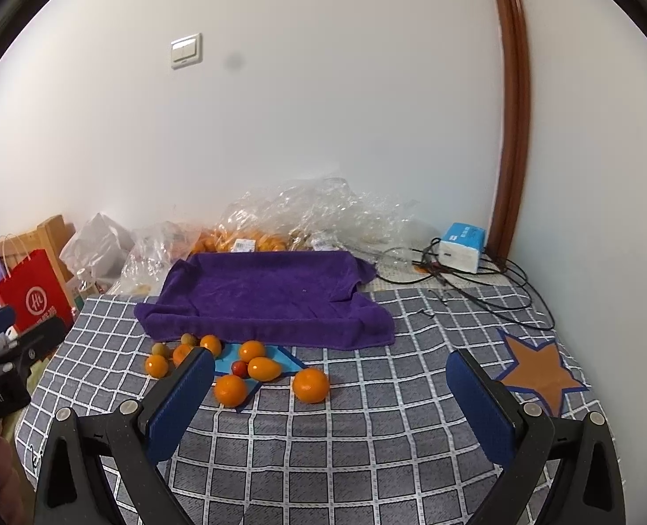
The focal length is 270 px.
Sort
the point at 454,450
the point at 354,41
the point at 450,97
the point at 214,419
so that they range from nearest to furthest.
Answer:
1. the point at 454,450
2. the point at 214,419
3. the point at 354,41
4. the point at 450,97

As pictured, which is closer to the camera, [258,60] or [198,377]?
[198,377]

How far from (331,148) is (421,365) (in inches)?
19.19

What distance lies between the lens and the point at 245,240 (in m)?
0.585

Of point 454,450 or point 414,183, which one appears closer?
point 454,450

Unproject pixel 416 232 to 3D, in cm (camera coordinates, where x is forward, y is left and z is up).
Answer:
(66.2, -23.4, 7.7)

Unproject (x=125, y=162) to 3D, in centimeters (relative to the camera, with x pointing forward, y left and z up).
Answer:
(59.3, 57.2, 29.3)

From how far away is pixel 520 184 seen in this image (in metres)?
0.520

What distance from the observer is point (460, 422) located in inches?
9.30

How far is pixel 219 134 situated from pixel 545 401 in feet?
2.621

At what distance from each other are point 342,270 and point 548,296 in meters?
0.458

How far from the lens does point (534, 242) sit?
49.4 cm

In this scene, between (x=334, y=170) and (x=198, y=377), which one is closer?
(x=198, y=377)

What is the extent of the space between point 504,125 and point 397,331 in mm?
575

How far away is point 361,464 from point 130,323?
432 mm

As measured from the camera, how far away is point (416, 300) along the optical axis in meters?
0.430

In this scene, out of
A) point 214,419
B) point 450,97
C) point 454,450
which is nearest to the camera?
point 454,450

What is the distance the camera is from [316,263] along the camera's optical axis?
526 millimetres

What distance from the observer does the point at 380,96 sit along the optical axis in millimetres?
519

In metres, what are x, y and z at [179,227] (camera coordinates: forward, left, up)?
(0.581, 0.344, 0.086)

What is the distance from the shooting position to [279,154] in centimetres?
59.4

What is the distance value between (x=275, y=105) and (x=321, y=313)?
464 millimetres

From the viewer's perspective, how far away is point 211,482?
0.186m
